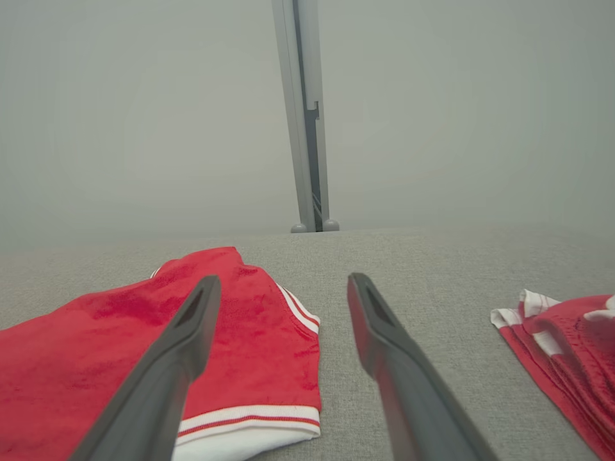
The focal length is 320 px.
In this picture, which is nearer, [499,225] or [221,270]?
[221,270]

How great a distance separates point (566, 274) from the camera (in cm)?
32.8

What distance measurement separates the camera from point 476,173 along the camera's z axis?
0.678m

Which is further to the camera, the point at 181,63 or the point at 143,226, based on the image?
the point at 143,226

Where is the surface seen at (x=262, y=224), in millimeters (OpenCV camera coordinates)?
(-109, -14, 757)

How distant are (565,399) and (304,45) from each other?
1.994ft

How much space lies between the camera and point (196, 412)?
19.2 centimetres

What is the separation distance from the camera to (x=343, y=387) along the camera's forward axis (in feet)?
0.752

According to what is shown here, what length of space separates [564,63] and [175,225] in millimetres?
842

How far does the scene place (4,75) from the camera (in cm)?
58.6

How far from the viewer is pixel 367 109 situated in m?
0.630

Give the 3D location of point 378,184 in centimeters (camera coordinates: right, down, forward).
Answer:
(15.3, -10.0, 70.4)

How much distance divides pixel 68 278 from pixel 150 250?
0.356 ft

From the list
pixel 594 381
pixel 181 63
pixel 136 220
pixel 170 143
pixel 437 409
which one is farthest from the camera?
pixel 136 220

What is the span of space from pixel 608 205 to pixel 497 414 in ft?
2.385

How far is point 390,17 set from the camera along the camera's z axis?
1.814ft

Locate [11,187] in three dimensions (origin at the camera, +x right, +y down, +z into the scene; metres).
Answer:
(-0.732, -0.106, 0.711)

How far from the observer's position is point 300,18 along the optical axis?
56.2cm

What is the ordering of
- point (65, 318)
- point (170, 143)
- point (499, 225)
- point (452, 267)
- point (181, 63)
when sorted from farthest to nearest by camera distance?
1. point (170, 143)
2. point (181, 63)
3. point (499, 225)
4. point (452, 267)
5. point (65, 318)

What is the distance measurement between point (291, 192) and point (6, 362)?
57.0 centimetres

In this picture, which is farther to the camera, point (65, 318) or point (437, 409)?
point (65, 318)

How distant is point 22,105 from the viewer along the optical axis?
2.029 feet

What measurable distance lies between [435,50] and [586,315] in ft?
1.674
